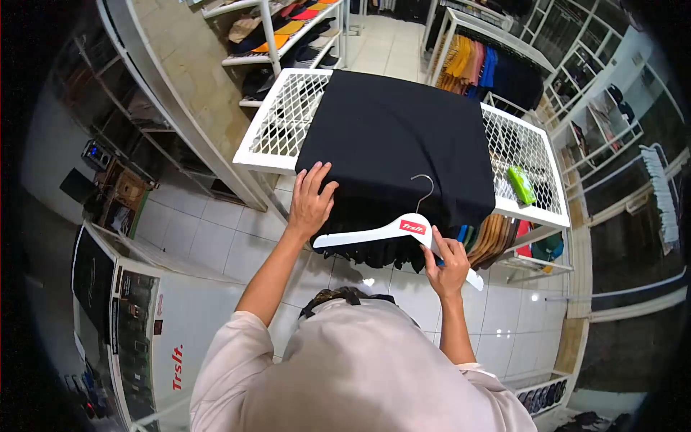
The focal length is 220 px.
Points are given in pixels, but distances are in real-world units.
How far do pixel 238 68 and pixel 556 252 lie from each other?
1.967 metres

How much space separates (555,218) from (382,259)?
663 mm

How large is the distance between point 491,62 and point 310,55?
1312 mm

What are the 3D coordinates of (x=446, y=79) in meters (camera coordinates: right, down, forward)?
(0.737, -1.130, 1.503)

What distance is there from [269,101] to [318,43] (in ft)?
3.026

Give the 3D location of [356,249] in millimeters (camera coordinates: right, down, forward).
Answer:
(-8, 132, 827)

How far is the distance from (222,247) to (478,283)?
166.4cm

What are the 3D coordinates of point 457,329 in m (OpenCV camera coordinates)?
(0.212, 0.244, 0.392)

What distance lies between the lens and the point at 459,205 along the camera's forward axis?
470mm

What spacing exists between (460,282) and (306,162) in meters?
0.417

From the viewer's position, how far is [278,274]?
0.416m

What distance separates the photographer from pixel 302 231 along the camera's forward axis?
0.458 meters

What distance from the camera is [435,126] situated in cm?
52.1

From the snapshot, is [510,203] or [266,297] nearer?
[266,297]

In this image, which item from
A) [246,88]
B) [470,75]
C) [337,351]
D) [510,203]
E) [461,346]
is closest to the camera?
[337,351]

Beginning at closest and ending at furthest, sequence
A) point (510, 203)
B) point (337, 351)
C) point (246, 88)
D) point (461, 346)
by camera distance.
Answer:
point (337, 351)
point (461, 346)
point (510, 203)
point (246, 88)

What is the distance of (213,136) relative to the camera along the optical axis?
816mm

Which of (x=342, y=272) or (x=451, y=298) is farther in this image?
(x=342, y=272)

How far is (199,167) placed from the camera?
1212 millimetres

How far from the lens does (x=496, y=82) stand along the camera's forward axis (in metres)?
1.233

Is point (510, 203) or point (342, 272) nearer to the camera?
point (510, 203)

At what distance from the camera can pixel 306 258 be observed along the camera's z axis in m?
1.442

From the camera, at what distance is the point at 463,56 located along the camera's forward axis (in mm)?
1180
